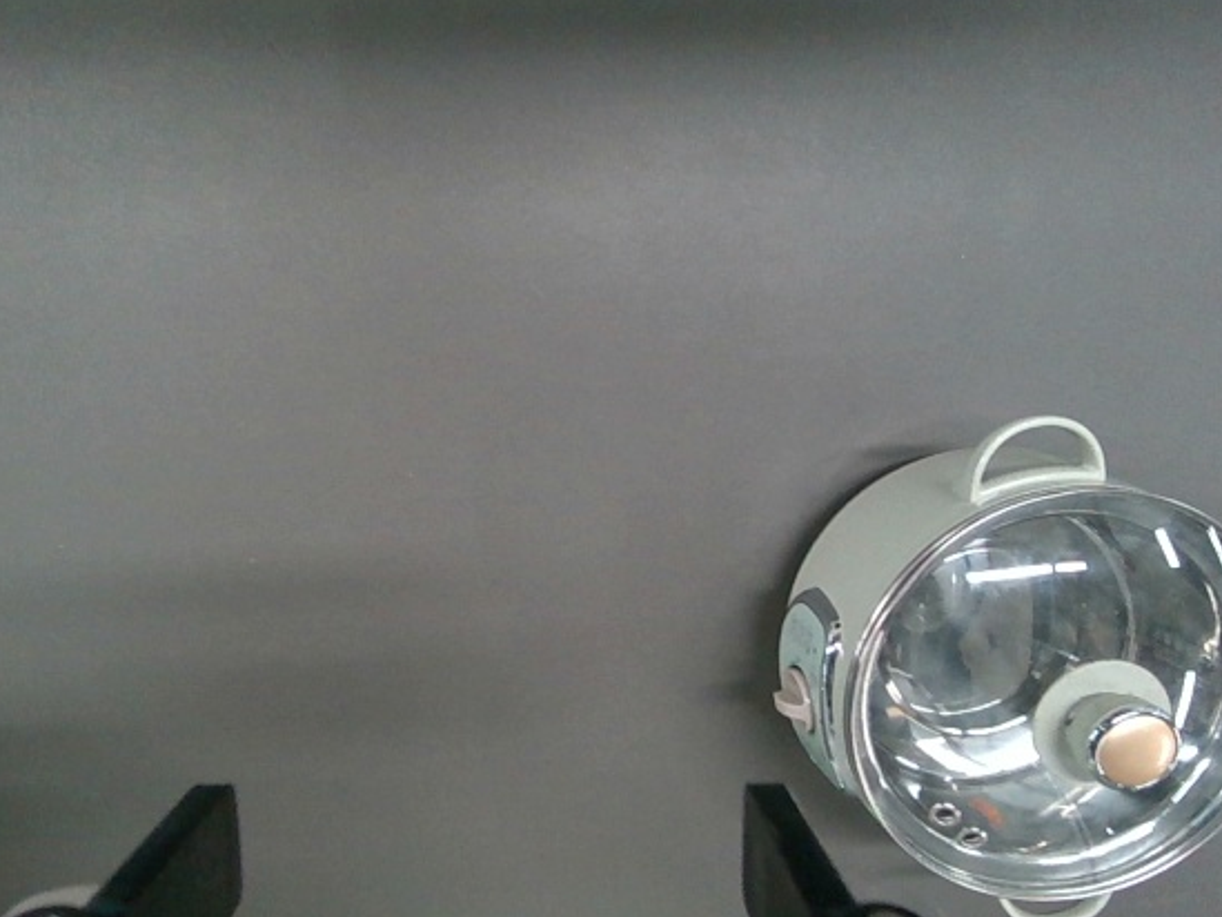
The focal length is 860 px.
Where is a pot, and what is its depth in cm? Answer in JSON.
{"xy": [1007, 653], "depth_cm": 56.1}
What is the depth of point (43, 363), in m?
0.558
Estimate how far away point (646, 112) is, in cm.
52.5
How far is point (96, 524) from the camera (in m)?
0.581
